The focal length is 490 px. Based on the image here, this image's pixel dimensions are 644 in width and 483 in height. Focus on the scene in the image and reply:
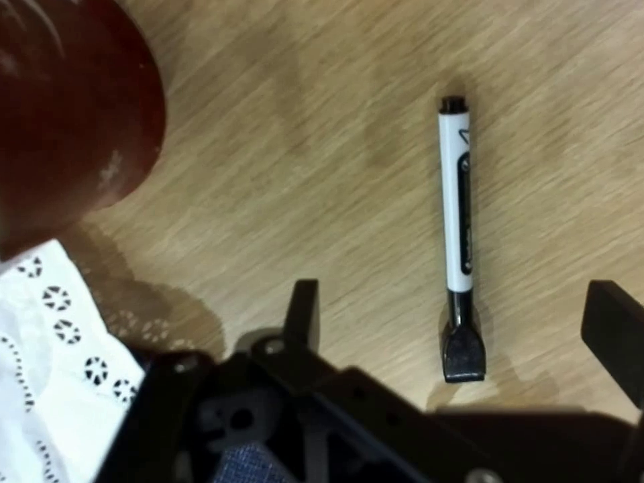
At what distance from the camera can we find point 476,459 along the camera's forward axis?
7.2 cm

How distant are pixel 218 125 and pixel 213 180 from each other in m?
0.022

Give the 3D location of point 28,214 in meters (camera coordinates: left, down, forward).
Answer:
(0.067, -0.006, 0.118)

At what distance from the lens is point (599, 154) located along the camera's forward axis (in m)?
0.175

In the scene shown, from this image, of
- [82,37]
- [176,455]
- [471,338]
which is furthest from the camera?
[471,338]

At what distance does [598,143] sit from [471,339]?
0.090 m

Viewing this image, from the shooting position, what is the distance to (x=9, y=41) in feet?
0.389

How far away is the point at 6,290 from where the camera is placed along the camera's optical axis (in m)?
0.219

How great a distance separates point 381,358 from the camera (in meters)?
0.222

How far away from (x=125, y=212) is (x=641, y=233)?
0.206 m

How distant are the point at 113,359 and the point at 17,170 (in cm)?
12.2

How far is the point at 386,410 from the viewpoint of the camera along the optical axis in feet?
0.283

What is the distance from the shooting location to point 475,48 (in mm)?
165

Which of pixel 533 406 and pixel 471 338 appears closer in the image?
pixel 471 338

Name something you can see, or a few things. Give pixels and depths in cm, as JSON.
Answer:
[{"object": "small brush", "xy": [456, 214], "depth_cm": 18.0}, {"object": "light wood table", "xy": [608, 154], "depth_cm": 17.5}]

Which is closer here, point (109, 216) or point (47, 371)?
point (109, 216)

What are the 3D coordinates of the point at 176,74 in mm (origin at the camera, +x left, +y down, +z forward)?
(51, -60, 180)

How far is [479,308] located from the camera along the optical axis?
0.677ft
